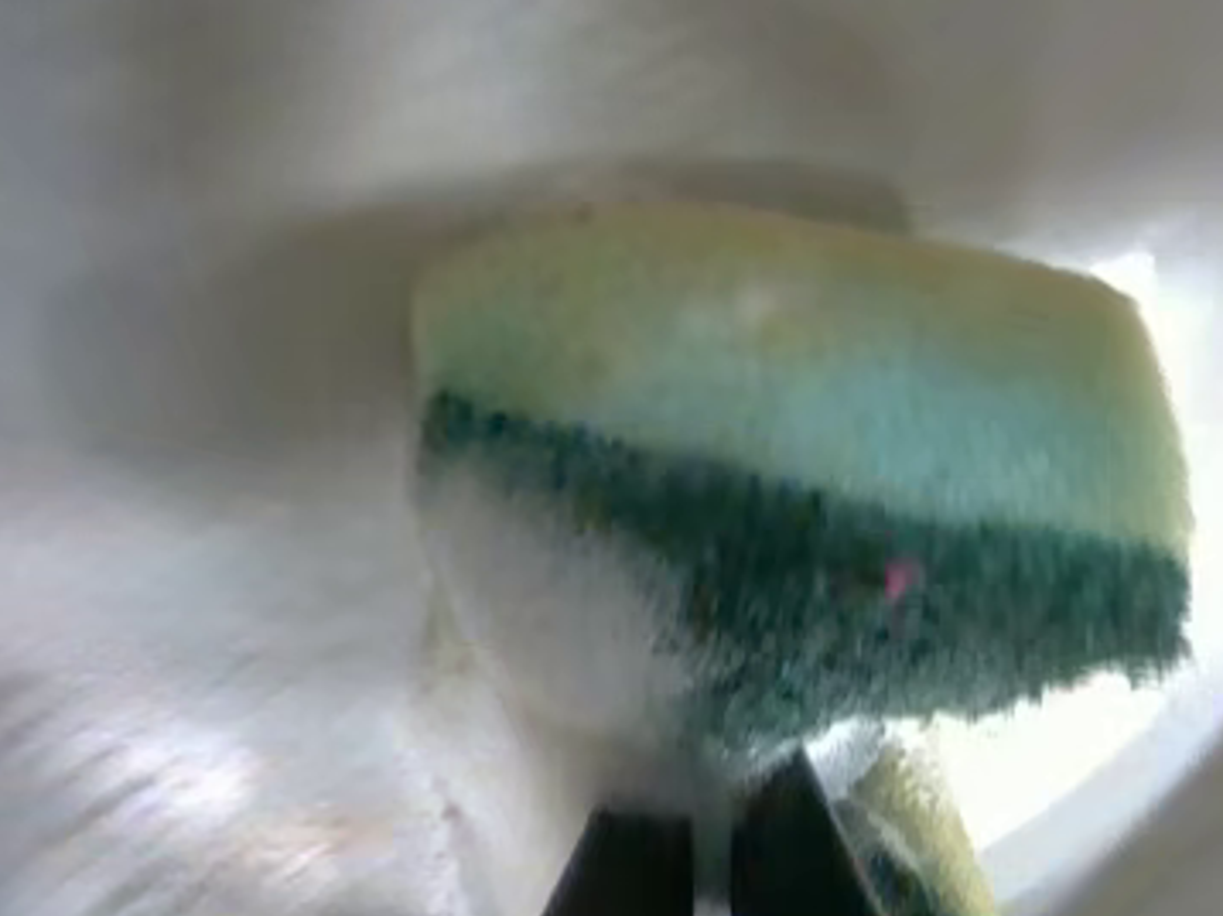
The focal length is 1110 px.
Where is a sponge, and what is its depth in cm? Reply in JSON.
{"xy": [807, 510], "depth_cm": 8.1}
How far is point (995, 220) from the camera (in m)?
0.103
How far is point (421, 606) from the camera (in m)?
0.092
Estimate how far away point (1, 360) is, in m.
0.076
